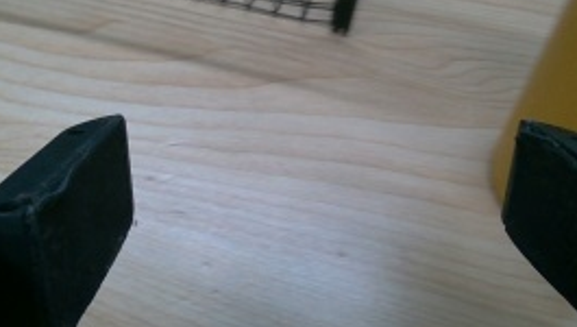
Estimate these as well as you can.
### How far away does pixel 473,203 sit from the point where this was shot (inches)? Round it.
7in.

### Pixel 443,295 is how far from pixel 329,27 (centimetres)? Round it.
12cm.

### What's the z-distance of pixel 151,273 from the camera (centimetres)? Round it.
15cm.

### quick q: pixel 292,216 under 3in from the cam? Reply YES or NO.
NO.

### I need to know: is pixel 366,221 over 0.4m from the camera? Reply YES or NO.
NO.

